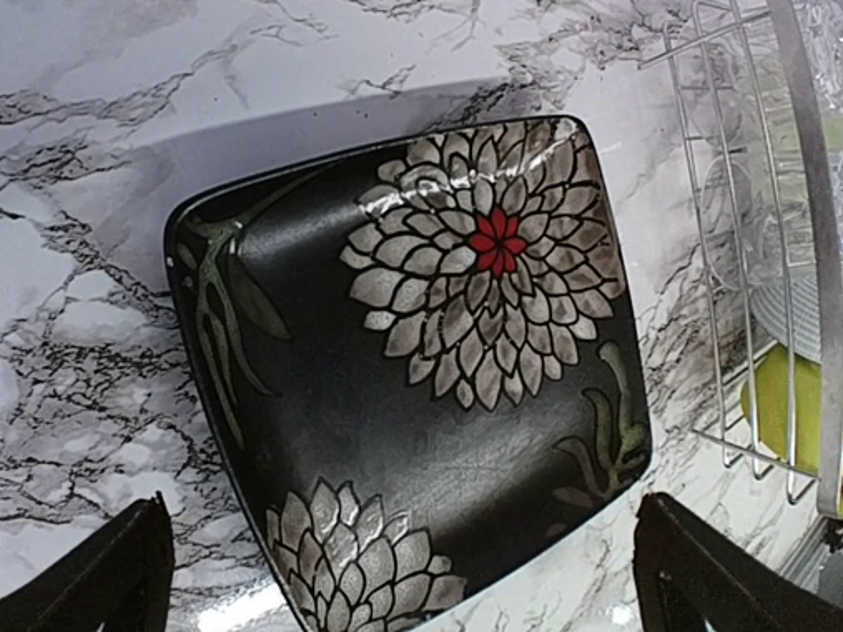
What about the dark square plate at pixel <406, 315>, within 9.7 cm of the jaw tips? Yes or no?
No.
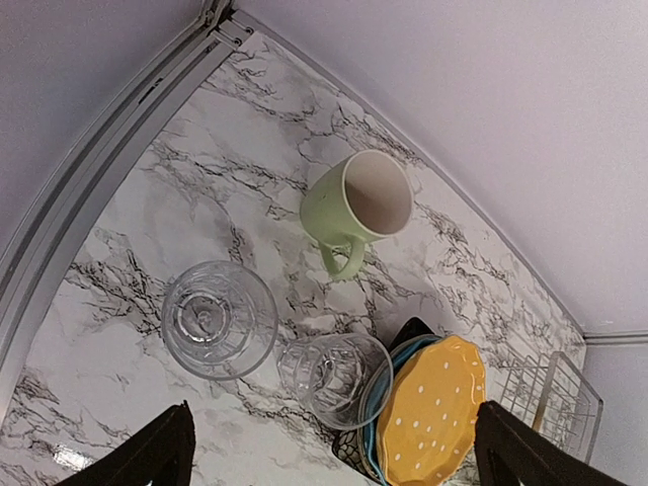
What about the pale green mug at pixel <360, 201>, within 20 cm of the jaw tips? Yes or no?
No.
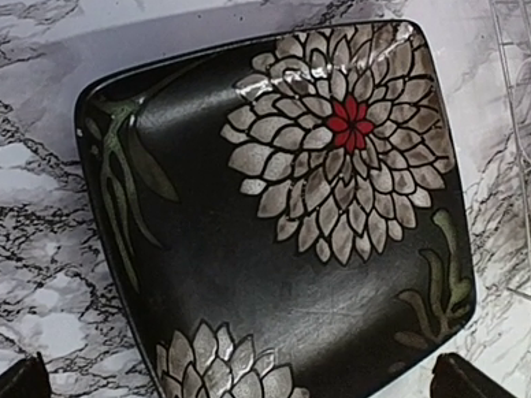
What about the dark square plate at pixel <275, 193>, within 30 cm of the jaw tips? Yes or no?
Yes.
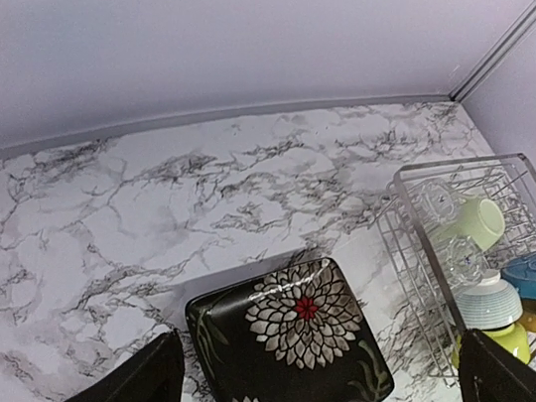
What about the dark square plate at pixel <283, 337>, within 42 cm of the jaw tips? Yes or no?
Yes.
